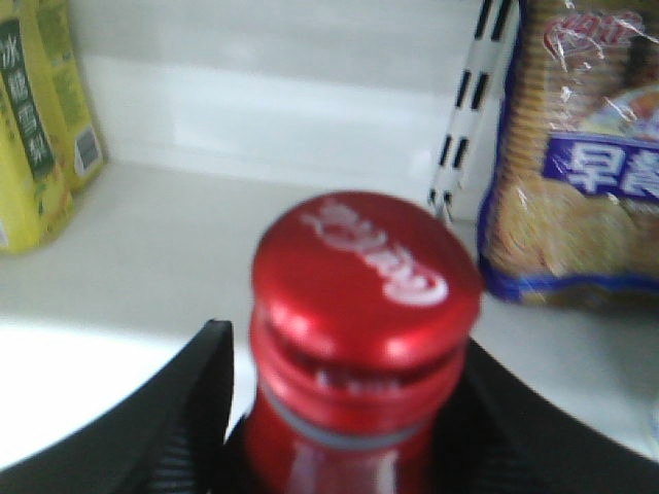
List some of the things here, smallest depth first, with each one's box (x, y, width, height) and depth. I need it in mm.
biscuit bag: [478, 0, 181, 305], 296 mm
biscuit bag: [0, 0, 72, 253], 315 mm
biscuit bag: [20, 0, 85, 191], 349 mm

